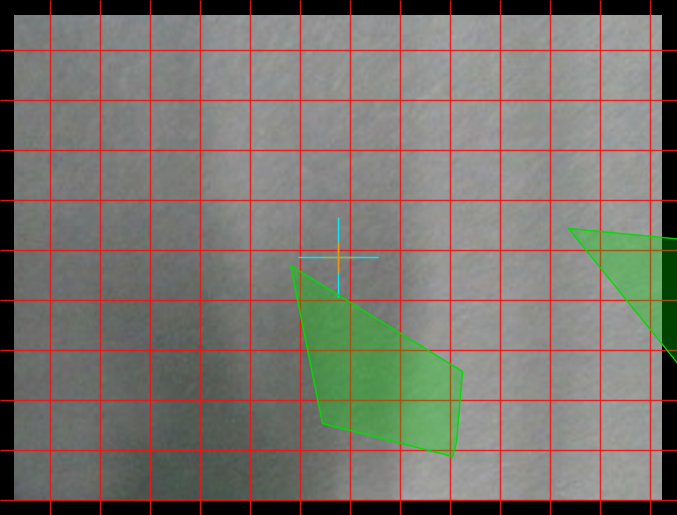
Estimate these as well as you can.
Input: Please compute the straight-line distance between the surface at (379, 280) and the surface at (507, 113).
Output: That's roughly 1.3 in.
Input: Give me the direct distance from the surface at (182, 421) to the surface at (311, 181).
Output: ~1.7 in
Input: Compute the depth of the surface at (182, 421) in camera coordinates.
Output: I'd say 6.0 in.
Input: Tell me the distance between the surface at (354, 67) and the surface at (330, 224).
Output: I get 0.9 in.
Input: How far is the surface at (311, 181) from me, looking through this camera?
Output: Roughly 5.9 in from the viewpoint.
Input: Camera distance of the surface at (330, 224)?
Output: Estimated at 6.0 in.
